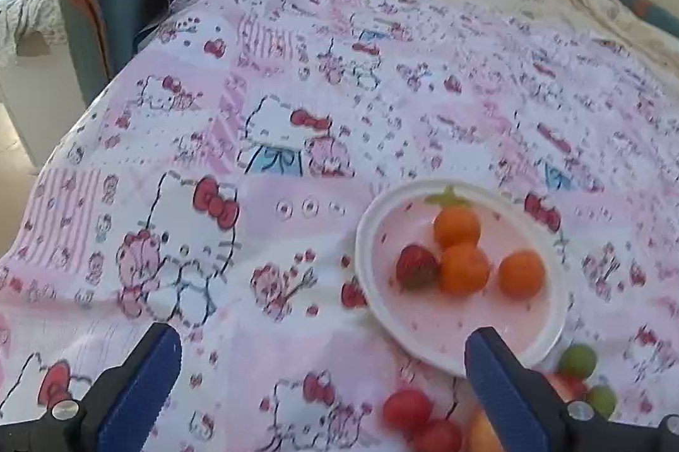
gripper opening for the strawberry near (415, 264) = 3.4 centimeters
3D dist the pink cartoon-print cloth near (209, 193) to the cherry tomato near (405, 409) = 22.4 centimeters
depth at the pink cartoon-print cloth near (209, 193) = 31.4 centimeters
